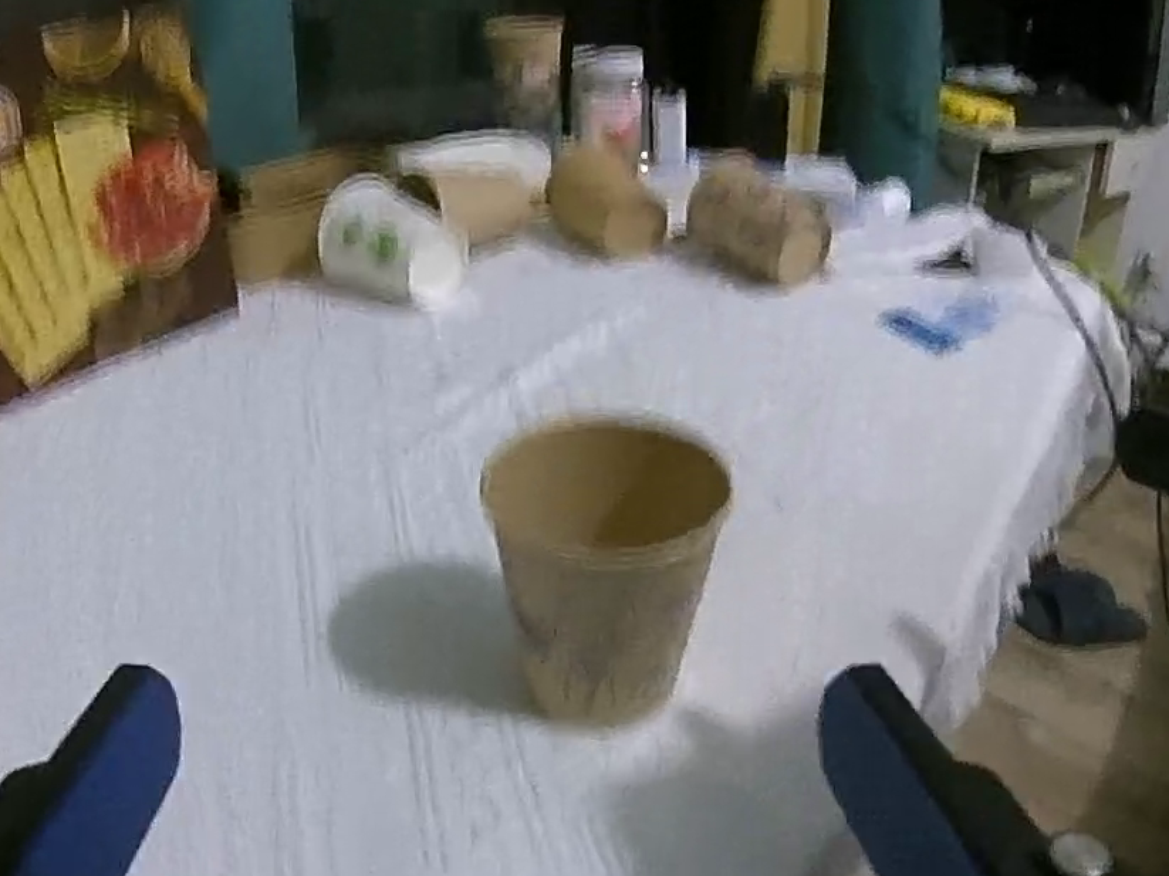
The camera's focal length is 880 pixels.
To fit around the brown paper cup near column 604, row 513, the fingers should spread 6 cm.
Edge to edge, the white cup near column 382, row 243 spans 7 cm.
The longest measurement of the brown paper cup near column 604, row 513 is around 10 cm.
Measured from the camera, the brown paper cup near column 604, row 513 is 30 cm away.
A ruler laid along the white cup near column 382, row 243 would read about 10 cm.
